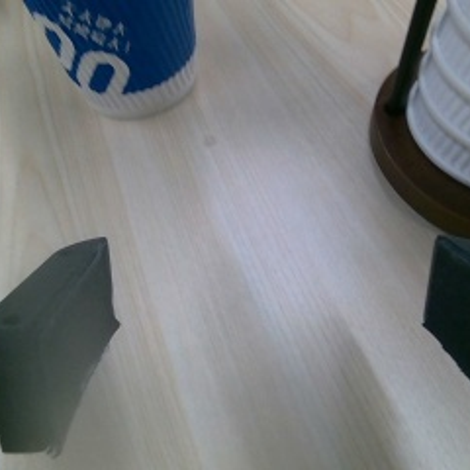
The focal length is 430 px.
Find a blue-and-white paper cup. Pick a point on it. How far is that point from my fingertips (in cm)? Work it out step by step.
Where the fingertips would meet: pixel (265, 259), depth ≈ 11.2 cm
Blue-and-white paper cup: pixel (122, 42), depth ≈ 15.7 cm
Forward = object depth − fingertip depth = 15.7 − 11.2 = 4.5 cm
Right of the fingertips ≈ -5.0 cm
Down from the fingertips ≈ -7.8 cm
Distance = √(forward² + right² + down²) = √(4.5² + (-5.0)² + (-7.8)²) = 10.3 cm
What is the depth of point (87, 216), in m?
0.169
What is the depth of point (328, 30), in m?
0.219
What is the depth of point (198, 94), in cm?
20.1
